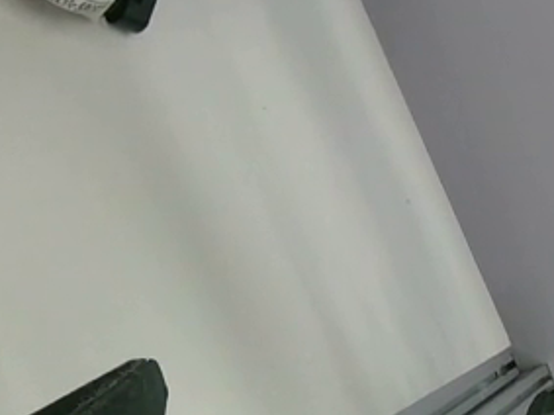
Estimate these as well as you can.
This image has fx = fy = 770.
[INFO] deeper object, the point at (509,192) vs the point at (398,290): the point at (509,192)
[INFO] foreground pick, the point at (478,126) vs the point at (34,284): the point at (34,284)
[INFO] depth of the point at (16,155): 45cm
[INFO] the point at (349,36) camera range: 85cm
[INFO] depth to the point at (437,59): 93cm
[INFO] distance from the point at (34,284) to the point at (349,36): 53cm
